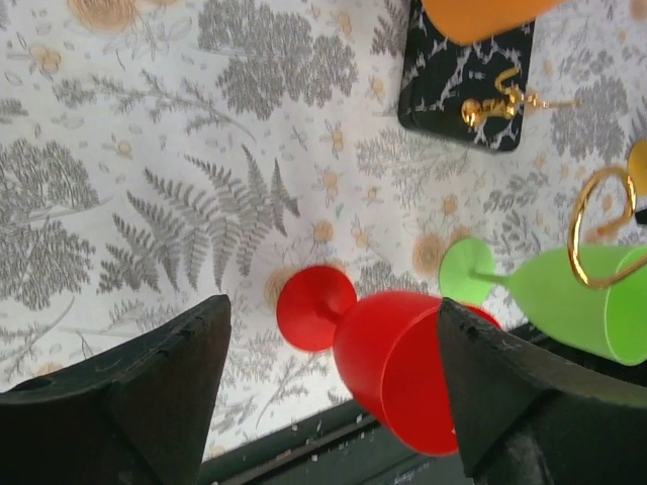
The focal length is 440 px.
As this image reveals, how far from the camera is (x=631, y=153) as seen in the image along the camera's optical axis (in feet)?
1.809

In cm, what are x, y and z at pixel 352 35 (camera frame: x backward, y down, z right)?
(-36.4, -17.3, 2.4)

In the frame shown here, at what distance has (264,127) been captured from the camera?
0.338 meters

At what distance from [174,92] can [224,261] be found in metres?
0.126

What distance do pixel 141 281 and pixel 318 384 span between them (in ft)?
0.563

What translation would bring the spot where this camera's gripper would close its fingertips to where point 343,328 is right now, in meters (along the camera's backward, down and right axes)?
(-0.105, 0.030, 0.009)

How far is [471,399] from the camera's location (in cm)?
10.7

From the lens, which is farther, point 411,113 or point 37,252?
point 411,113

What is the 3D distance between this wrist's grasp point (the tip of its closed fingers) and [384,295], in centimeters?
11.3

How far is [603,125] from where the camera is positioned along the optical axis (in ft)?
1.713

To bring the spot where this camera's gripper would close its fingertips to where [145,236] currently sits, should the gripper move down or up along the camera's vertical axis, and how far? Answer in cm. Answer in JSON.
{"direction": "up", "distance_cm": 2.4}

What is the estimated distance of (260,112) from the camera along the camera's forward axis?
336 mm

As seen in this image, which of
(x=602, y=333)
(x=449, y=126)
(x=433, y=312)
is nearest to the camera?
(x=433, y=312)

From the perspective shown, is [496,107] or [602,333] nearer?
[602,333]

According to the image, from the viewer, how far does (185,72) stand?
0.310 metres

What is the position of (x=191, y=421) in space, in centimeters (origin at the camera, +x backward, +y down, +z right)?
(-11.2, 4.6, -3.4)

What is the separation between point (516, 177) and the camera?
46.2 cm

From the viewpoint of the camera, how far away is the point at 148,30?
298mm

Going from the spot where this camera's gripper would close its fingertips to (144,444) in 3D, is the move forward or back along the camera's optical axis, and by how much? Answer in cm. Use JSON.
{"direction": "back", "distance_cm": 6.5}

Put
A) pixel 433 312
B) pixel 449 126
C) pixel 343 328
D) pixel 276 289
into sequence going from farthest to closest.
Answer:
pixel 449 126 > pixel 276 289 > pixel 343 328 > pixel 433 312

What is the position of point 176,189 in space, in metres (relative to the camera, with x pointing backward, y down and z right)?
(-0.314, -0.038, -0.105)

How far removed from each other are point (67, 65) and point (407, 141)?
26.8 cm

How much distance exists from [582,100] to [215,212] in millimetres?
447

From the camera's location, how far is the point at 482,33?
0.284 meters

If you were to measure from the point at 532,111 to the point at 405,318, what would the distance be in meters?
0.361

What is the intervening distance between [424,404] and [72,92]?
0.942ft

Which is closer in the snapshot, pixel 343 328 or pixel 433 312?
pixel 433 312
